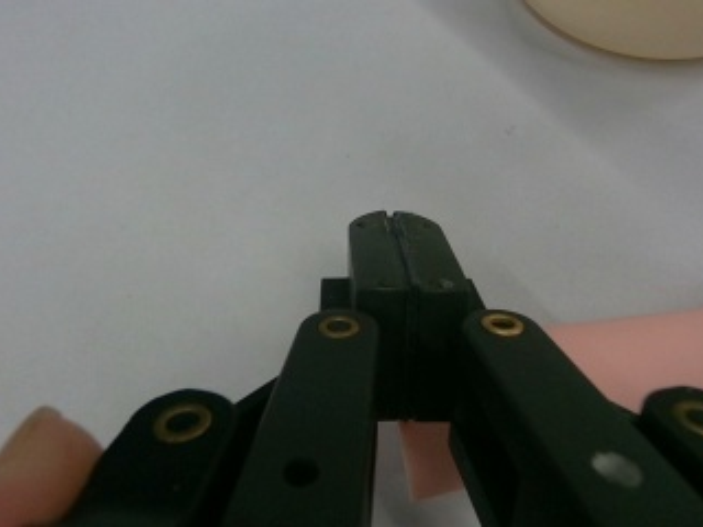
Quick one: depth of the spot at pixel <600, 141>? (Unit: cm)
14.5 cm
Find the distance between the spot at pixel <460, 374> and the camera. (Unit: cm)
7.9 cm
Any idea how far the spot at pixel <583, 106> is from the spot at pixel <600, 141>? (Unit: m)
0.014 m
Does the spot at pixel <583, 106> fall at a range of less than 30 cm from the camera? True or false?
true
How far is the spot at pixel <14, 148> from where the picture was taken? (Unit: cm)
15.3 cm
